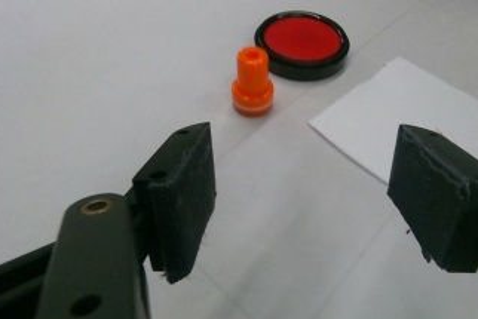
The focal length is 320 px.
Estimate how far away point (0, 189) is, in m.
0.161
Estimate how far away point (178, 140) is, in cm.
9.7
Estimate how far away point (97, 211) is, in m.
0.073
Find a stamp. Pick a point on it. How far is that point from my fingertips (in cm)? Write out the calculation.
Where the fingertips would meet: at (296, 164), depth ≈ 10.8 cm
Stamp: at (253, 82), depth ≈ 18.7 cm
Forward = object depth - fingertip depth = 18.7 - 10.8 = 7.9 cm
Right of the fingertips ≈ -2.2 cm
Down from the fingertips ≈ -5.1 cm
Total distance = √(forward² + right² + down²) = √(7.9² + (-2.2)² + (-5.1)²) = 9.7 cm
